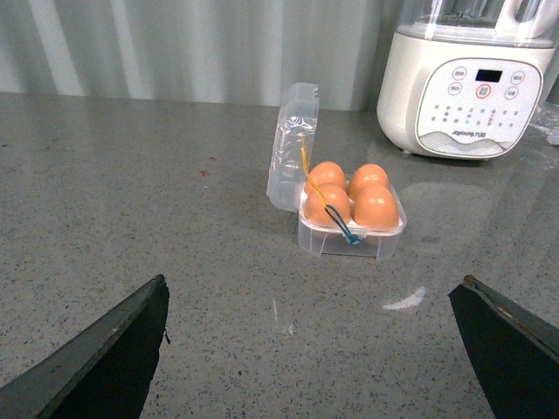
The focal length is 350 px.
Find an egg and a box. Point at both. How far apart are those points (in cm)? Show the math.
Egg: pixel (369, 175), depth ~ 34.7 cm
Box: pixel (298, 118), depth ~ 26.9 cm
Offset in the image plane ~ 8.3 cm
Depth offset = 34.7 - 26.9 = 7.8 cm
Straight-line distance = sqrt(offset in the image plane**2 + depth offset**2) = sqrt(8.3**2 + 7.8**2) = 11.4 cm
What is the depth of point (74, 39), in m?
0.687
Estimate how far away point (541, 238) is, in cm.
37.3
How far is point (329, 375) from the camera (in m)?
0.226
